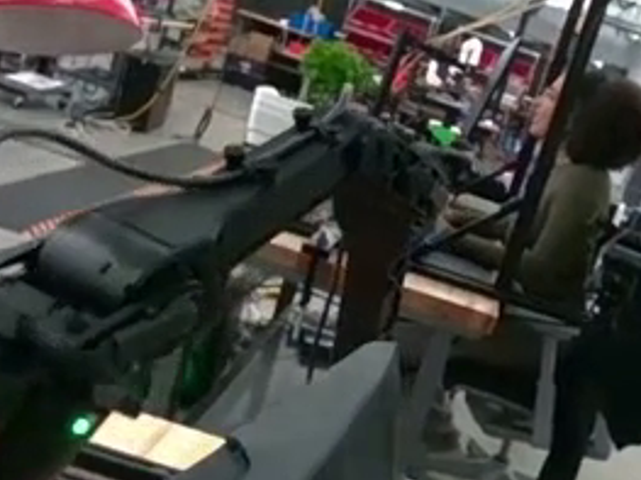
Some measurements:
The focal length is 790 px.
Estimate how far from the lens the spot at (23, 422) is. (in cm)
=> Its depth is about 35.6 centimeters.
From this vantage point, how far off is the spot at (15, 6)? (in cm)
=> Roughly 57.5 centimeters from the viewpoint.
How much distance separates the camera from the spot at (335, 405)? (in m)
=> It's about 0.085 meters away.
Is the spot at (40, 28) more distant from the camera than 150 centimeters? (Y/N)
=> N
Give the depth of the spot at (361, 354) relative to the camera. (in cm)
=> Close to 10.3 centimeters.
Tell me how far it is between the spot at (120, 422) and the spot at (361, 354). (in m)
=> About 0.864 meters apart.
